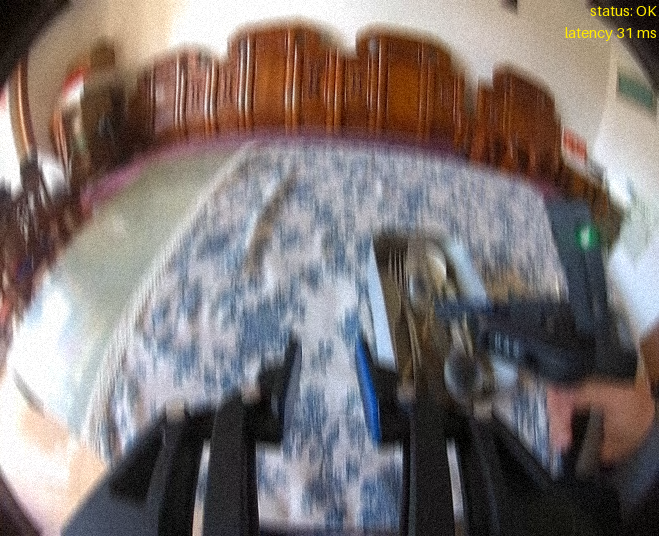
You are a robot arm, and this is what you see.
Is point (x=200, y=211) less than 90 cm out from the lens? yes
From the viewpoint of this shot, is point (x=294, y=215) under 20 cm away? no
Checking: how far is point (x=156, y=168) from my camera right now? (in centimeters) 61.8
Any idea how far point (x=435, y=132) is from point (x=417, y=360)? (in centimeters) 134.6
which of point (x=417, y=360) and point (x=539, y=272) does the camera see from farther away point (x=539, y=272)
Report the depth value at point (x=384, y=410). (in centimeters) 7.5
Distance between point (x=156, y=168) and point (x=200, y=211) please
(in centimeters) 44.1
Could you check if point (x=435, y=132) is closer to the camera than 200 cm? yes
